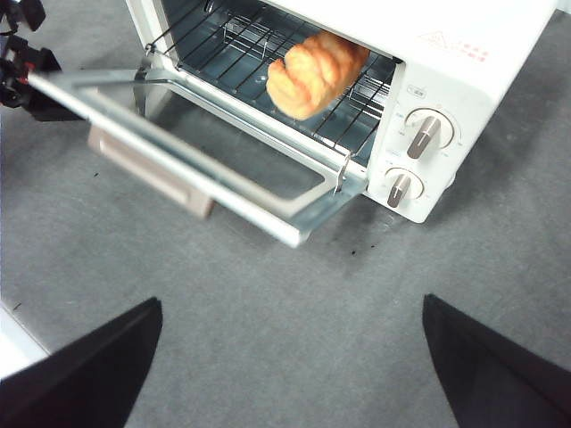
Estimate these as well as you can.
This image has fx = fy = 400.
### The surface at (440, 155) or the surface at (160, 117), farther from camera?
the surface at (160, 117)

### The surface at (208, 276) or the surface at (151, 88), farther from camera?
the surface at (151, 88)

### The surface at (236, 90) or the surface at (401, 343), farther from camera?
the surface at (236, 90)

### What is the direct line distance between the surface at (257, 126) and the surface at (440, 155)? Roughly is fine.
224 mm

